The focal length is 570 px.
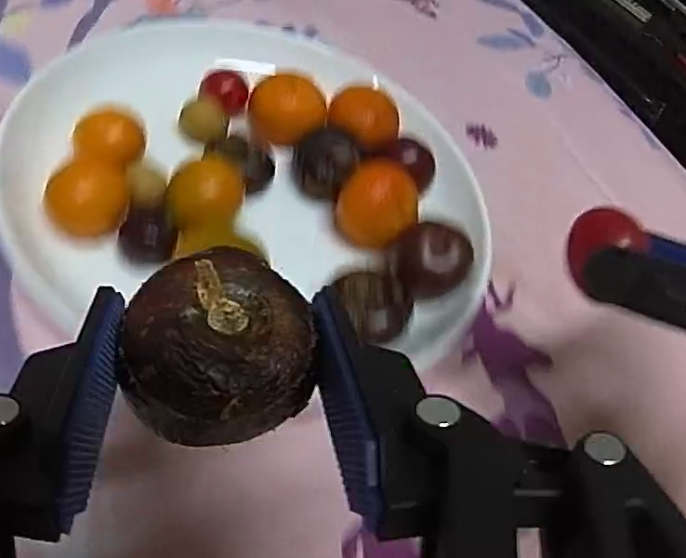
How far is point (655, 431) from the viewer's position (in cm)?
30.2

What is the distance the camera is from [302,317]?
114 mm

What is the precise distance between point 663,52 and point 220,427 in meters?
1.15

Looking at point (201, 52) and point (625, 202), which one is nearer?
point (201, 52)

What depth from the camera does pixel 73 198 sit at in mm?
223

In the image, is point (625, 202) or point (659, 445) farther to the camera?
point (625, 202)

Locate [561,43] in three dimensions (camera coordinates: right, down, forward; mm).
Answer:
(243, -231, 539)

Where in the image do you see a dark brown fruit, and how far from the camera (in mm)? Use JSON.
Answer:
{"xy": [219, 349], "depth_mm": 103}

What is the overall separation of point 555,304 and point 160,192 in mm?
236

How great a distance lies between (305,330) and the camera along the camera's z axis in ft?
0.37

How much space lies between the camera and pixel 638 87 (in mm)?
966

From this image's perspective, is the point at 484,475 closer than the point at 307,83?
Yes

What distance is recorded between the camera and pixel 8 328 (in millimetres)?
211

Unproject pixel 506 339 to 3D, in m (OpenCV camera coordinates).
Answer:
(0.090, 0.035, 0.305)

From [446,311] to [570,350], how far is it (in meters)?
0.10

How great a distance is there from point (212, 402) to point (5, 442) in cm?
4.0

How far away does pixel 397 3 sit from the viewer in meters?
0.49

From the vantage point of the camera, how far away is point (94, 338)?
96 mm
